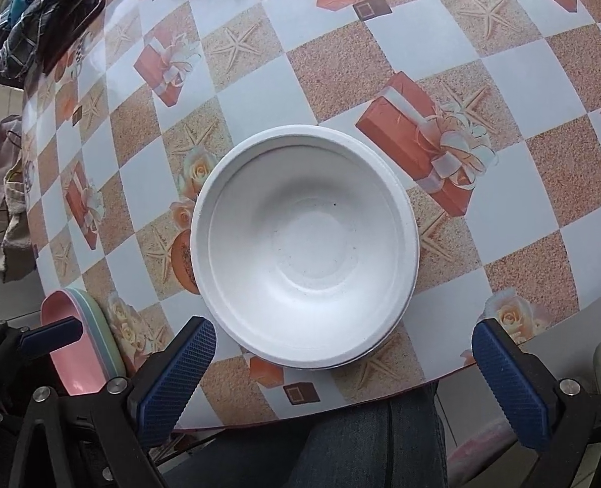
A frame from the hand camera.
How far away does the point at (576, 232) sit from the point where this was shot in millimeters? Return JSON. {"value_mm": 147}
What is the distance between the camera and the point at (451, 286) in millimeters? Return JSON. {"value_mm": 180}
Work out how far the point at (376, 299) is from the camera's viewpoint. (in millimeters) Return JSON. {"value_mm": 162}
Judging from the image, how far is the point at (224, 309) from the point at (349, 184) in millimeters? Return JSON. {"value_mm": 104}
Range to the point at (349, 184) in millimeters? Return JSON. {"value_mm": 173}
